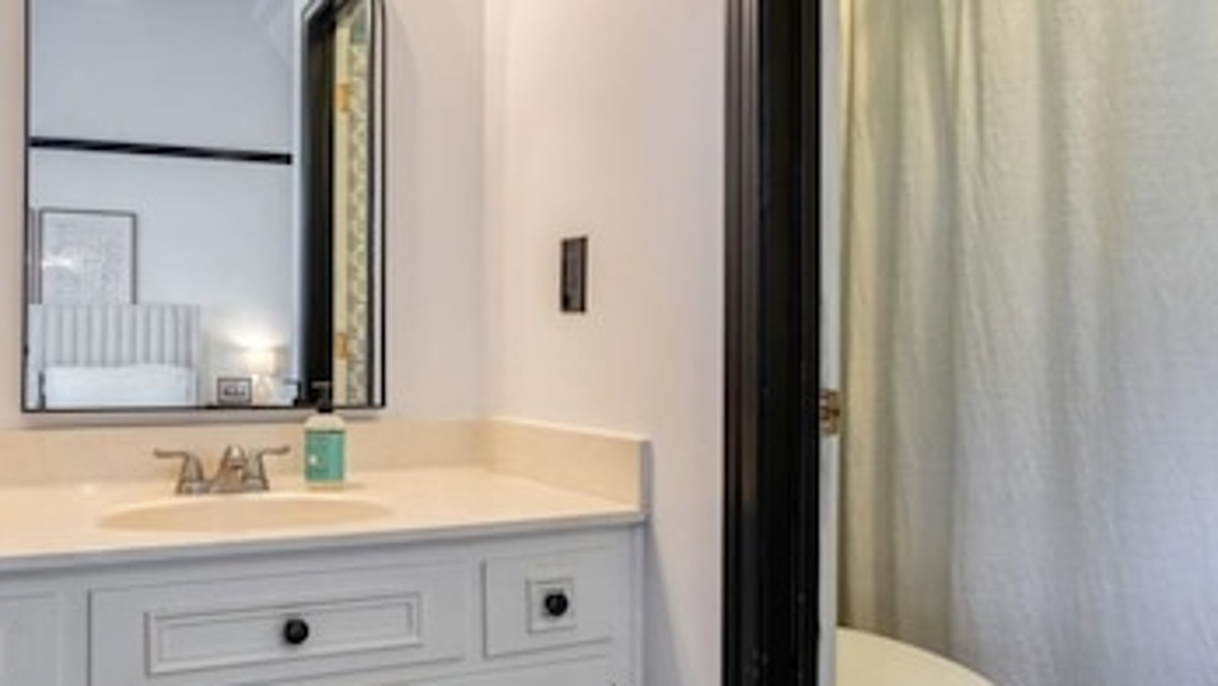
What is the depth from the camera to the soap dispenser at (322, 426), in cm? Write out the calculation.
Opposite edges: (325, 380), (324, 486)
Actual span across the view ≈ 19.6 cm
Span in pixels = sqrt((325 - 324)^2 + (486 - 380)^2) = 106 px
Focal length ≈ 1010 px
Depth = focal length * actual span / span in pixels = 1010 * 19.6 / 106 = 186.8 cm
